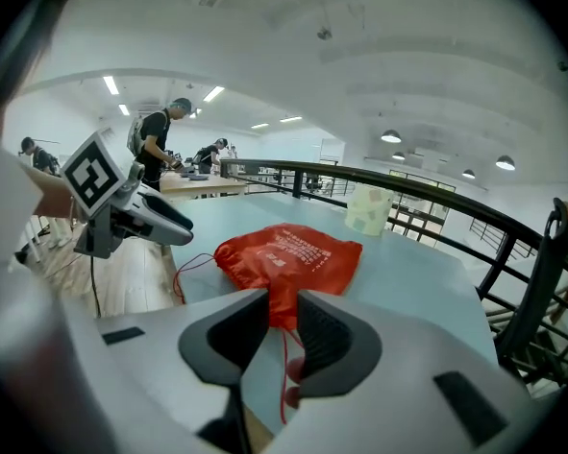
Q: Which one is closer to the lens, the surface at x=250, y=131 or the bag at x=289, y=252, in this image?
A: Of the surface at x=250, y=131 and the bag at x=289, y=252, the camera is closer to the bag at x=289, y=252.
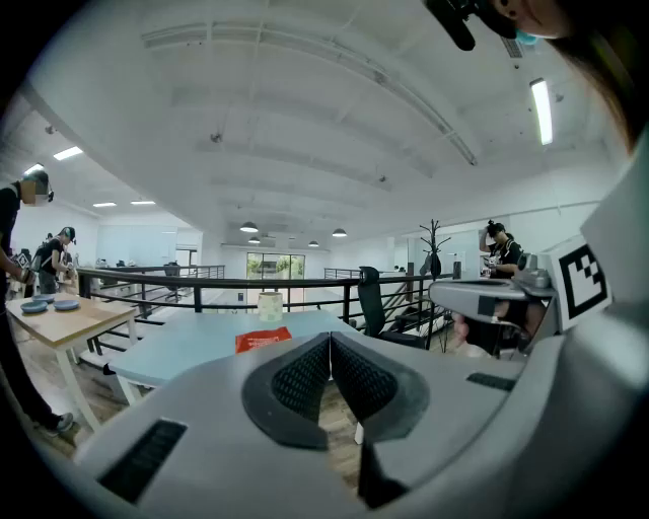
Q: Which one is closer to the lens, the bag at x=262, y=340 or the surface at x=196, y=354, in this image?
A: Of the bag at x=262, y=340 and the surface at x=196, y=354, the camera is closer to the surface at x=196, y=354.
